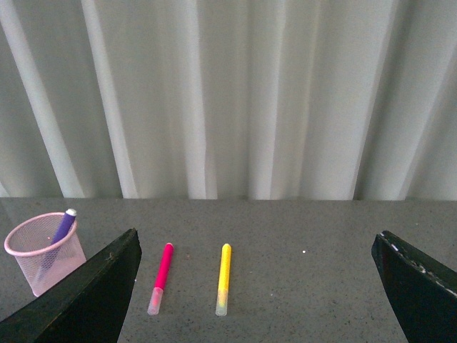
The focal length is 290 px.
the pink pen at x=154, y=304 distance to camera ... 40.5cm
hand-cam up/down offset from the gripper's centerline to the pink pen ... Down: 29.3cm
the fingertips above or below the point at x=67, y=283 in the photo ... Above
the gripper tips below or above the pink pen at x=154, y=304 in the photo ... Above
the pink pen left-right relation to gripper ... Left
